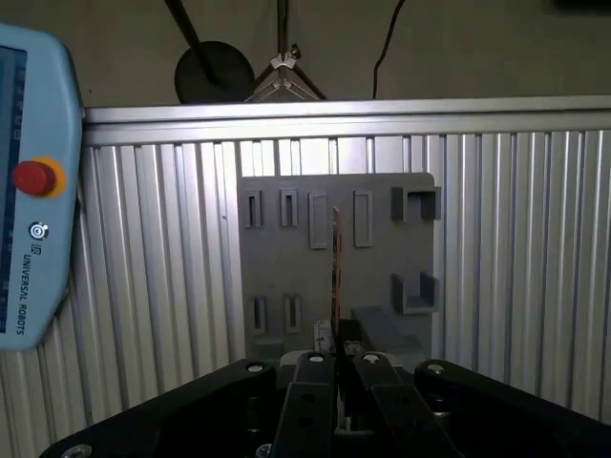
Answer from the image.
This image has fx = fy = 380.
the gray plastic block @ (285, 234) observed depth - 0.389 m
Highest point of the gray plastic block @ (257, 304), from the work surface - 0.029 m
